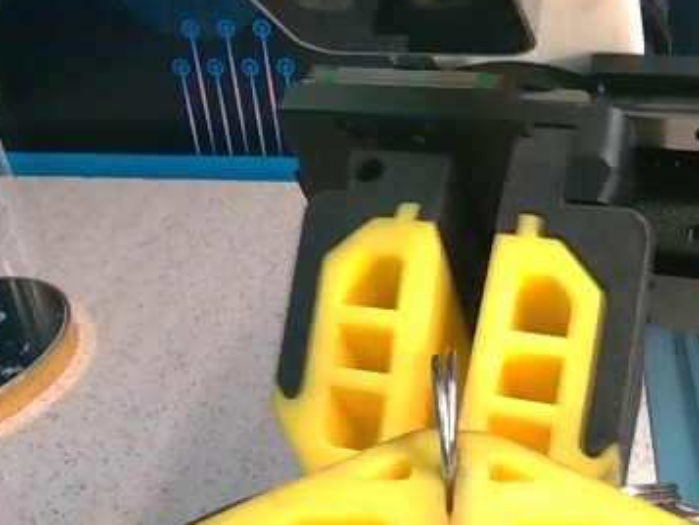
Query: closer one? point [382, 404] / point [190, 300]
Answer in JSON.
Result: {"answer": "point [382, 404]"}
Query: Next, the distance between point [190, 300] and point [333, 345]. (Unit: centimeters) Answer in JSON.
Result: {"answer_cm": 46.7}
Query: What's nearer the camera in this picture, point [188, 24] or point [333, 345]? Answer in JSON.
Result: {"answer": "point [333, 345]"}
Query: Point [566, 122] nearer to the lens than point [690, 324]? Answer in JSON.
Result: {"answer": true}
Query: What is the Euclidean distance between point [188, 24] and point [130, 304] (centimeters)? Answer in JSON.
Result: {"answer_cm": 30.6}
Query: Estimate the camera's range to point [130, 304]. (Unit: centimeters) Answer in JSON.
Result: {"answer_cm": 59.0}
